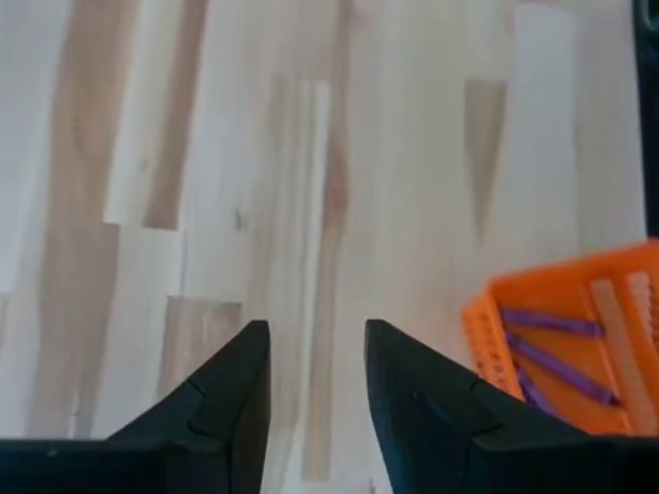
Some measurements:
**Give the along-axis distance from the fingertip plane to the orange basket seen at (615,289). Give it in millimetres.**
Roughly 168 mm

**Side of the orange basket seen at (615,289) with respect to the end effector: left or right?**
Right

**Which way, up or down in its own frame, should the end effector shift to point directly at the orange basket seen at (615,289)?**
Down

